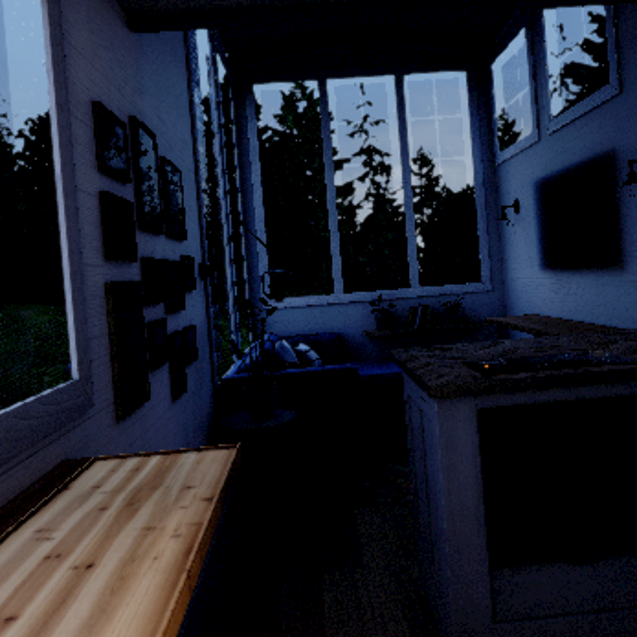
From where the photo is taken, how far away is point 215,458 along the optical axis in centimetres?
148

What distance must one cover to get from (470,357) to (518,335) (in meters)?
3.76

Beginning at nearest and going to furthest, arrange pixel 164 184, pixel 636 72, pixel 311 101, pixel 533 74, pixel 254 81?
1. pixel 164 184
2. pixel 636 72
3. pixel 533 74
4. pixel 254 81
5. pixel 311 101

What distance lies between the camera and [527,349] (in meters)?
2.66

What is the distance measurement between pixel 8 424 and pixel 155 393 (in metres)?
1.19

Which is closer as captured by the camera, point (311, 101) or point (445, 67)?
point (445, 67)

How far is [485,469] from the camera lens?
2.70 metres

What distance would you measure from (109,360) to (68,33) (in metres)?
1.00

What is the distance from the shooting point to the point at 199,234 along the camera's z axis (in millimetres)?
3666

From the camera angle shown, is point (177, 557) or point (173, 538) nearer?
point (177, 557)

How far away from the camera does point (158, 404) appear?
247cm

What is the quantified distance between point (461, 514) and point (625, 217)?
2.68m

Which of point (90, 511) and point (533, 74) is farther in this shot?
point (533, 74)

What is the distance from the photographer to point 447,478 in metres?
2.09

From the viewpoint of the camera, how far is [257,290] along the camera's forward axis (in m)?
6.33

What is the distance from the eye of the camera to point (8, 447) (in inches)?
48.5

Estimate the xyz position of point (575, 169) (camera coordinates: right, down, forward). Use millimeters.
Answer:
(1998, -1165, 4441)

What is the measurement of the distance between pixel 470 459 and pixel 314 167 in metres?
67.2

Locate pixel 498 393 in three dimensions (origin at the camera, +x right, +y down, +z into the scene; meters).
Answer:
(0.64, 0.26, 2.08)

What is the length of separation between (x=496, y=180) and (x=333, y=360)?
104 inches

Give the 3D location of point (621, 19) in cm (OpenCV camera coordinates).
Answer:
(195, -193, 360)

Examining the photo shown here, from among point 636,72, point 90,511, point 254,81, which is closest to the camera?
point 90,511

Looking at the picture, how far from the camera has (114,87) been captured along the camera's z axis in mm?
2138
